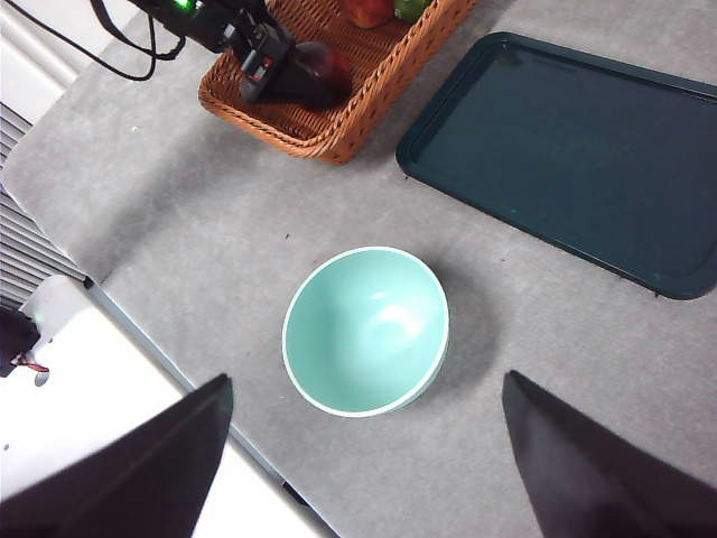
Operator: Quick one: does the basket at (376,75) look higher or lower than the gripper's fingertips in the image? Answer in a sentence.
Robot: The basket at (376,75) is higher in the image.
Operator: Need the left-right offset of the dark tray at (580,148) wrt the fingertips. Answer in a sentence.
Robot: Compared with the fingertips, the dark tray sits off to the side by 16.5 centimeters right.
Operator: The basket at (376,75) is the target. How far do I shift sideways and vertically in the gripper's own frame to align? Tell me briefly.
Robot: Move the gripper 0.8 centimeters right and 6.9 centimeters up.
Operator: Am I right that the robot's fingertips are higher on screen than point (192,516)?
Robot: Yes.
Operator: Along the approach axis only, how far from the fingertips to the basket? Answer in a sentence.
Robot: The axial distance from the jaws to the basket is 34.1 centimeters.
